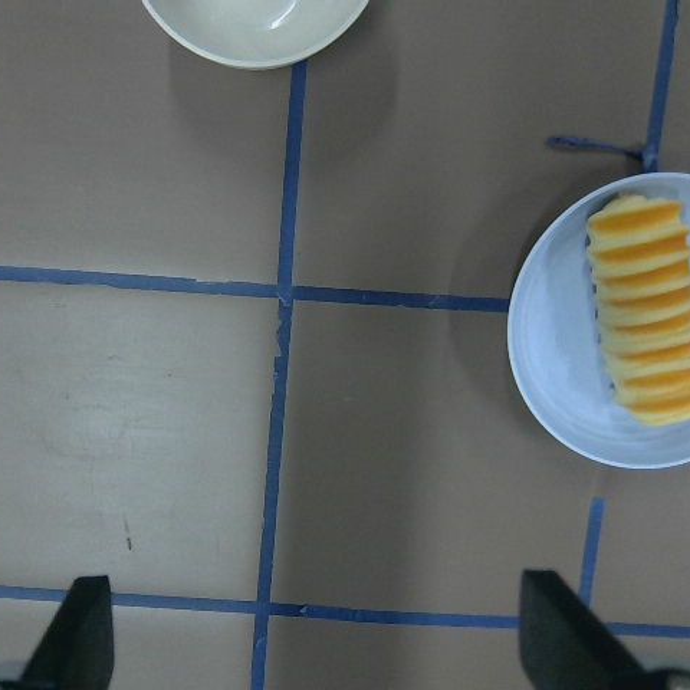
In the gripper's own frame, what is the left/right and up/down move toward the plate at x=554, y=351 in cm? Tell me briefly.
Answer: About 19.4 centimetres right and 1.9 centimetres up.
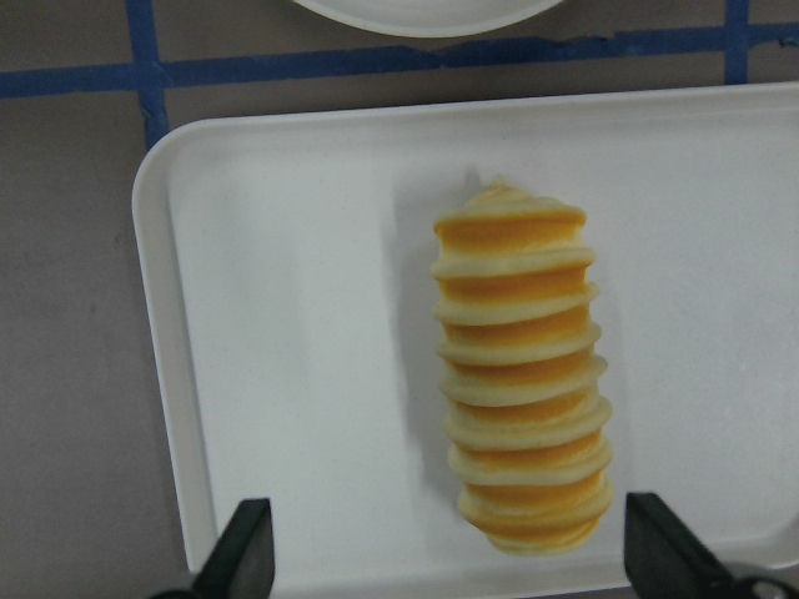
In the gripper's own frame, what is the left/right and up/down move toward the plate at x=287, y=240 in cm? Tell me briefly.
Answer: About 6.0 centimetres left and 7.3 centimetres up.
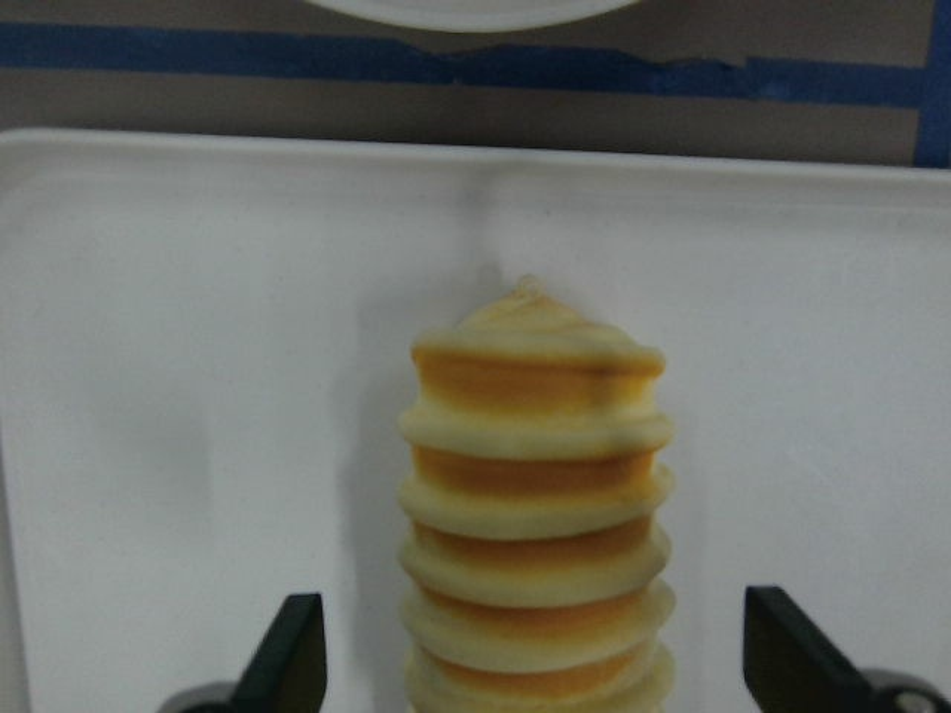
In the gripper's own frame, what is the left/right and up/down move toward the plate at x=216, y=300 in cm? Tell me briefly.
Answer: About 7.8 centimetres left and 7.0 centimetres up.
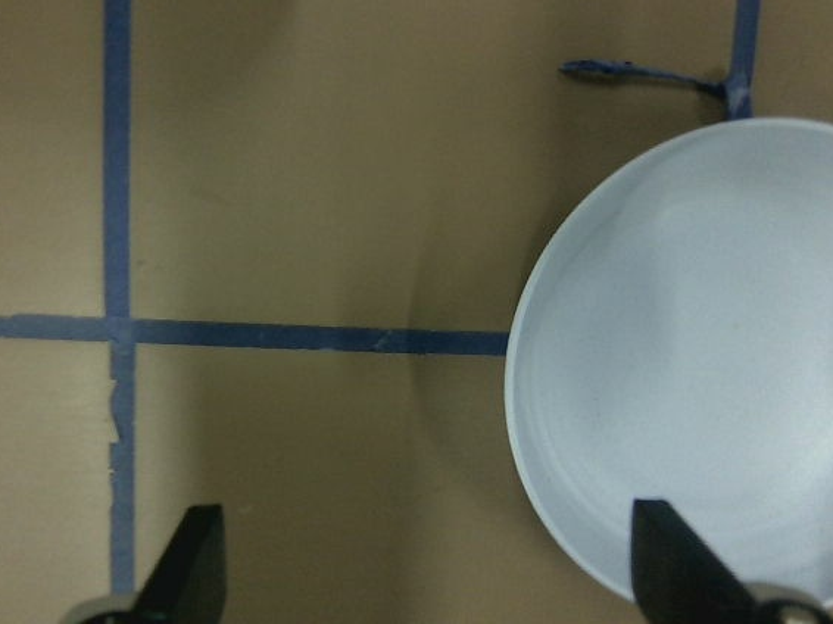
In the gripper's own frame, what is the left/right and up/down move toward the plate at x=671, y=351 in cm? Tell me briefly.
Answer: About 11.2 centimetres right and 1.1 centimetres up.
